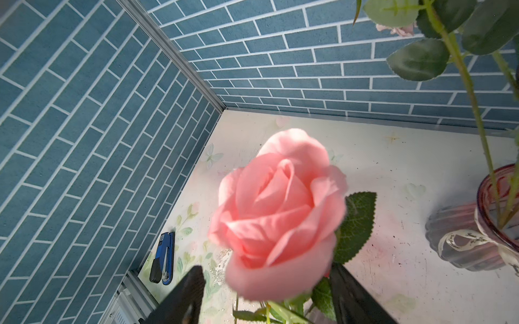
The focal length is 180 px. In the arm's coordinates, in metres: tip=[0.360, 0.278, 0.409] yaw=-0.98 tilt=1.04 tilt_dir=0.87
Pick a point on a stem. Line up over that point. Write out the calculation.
Stem: at (449, 41)
Going straight down, the gripper lands at: (336, 277)
Offset right in the picture ≈ 0.141 m
Offset up in the picture ≈ 0.142 m
Picture right, in the arm's axes = (cos(yaw), sin(yaw)) = (cos(-0.98), sin(-0.98)) = (0.557, -0.830)
Picture up, in the arm's axes = (-sin(yaw), cos(yaw)) = (0.830, 0.557)
Move = offset right * picture right + offset up * picture up = 0.141 * (0.557, -0.830) + 0.142 * (0.830, 0.557) = (0.196, -0.038) m
New position = tip + move = (0.360, 0.278) + (0.196, -0.038) = (0.556, 0.240) m
Distance to move = sqrt(0.196^2 + (-0.038)^2) = 0.200 m
Already lined up (within 0.02 m)? 0.200 >= 0.02, so no
